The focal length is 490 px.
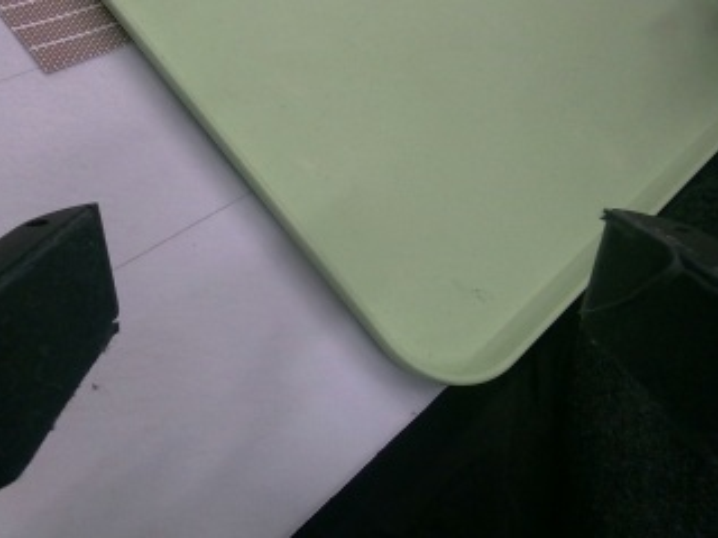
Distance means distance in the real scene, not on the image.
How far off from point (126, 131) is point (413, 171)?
12.1 cm

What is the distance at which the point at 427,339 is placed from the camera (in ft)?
0.612

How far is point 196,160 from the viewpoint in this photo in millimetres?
190

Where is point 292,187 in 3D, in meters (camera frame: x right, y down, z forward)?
(-0.027, -0.033, 0.195)

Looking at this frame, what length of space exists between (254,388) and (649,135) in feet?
0.832

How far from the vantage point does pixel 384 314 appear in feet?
0.607

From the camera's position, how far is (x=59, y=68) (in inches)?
7.31

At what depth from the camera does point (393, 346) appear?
0.571 feet

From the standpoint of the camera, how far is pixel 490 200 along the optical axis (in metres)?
0.225

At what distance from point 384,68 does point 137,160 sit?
126 millimetres

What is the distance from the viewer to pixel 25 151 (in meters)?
0.167

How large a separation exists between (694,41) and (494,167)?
8.10 inches

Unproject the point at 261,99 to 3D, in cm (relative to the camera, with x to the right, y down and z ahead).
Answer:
(-4.3, -7.4, 20.8)

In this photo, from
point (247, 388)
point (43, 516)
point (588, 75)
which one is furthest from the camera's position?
point (588, 75)

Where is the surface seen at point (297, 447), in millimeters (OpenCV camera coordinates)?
(-21, 59, 158)

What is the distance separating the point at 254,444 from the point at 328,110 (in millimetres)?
143

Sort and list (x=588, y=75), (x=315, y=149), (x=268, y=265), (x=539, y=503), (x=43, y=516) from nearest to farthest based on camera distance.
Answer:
1. (x=43, y=516)
2. (x=268, y=265)
3. (x=315, y=149)
4. (x=539, y=503)
5. (x=588, y=75)

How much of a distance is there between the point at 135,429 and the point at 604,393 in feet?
0.712

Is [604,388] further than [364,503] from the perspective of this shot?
Yes

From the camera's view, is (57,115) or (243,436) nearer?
(243,436)

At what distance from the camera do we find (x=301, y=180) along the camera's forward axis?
198 mm

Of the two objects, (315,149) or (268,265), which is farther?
(315,149)

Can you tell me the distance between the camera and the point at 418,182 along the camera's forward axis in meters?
0.216
